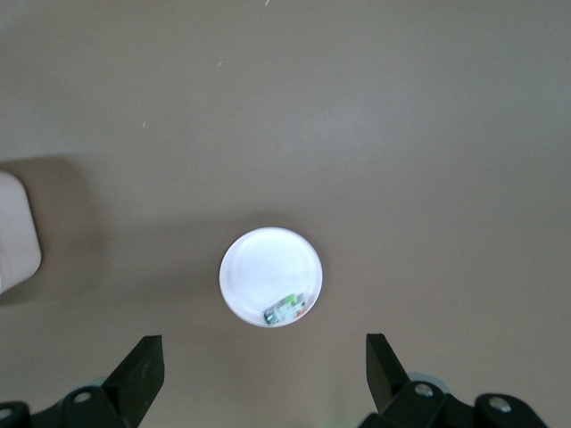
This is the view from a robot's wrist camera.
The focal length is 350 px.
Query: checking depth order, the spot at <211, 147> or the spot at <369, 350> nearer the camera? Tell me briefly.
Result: Going with the spot at <369, 350>.
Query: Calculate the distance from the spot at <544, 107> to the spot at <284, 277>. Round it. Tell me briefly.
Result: About 55 cm apart.
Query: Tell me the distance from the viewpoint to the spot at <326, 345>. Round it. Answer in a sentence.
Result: The camera is 66 cm from the spot at <326, 345>.
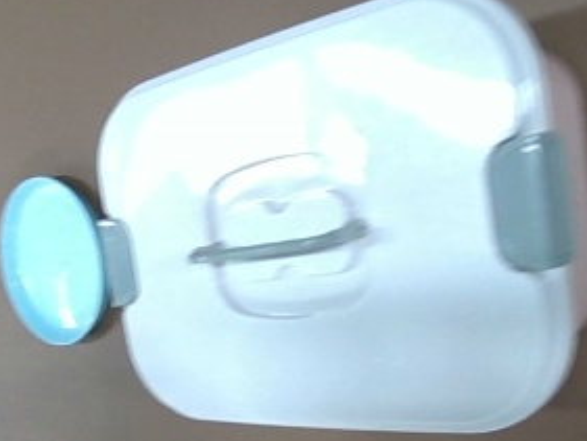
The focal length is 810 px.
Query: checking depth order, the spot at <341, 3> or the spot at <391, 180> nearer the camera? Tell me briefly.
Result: Going with the spot at <391, 180>.
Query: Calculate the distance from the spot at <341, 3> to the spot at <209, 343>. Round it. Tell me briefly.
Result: About 28 cm apart.
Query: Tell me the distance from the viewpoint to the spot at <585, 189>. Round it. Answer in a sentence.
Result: The camera is 52 cm from the spot at <585, 189>.
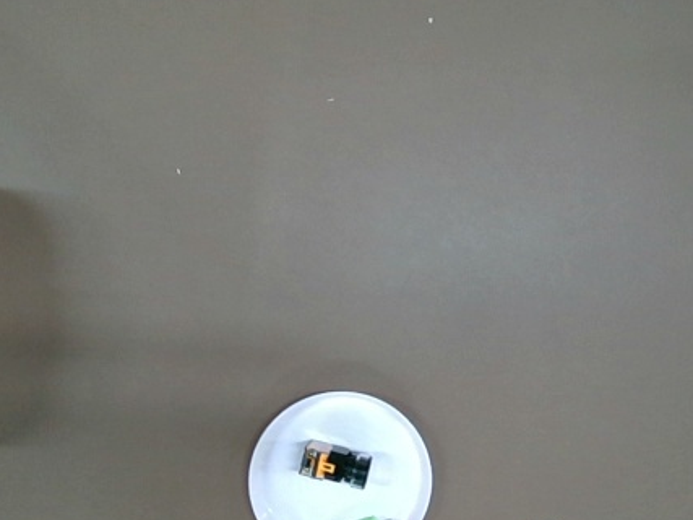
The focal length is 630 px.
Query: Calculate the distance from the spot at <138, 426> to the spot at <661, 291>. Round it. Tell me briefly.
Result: About 56 cm apart.
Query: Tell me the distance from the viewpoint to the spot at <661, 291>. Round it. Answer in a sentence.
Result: The camera is 64 cm from the spot at <661, 291>.
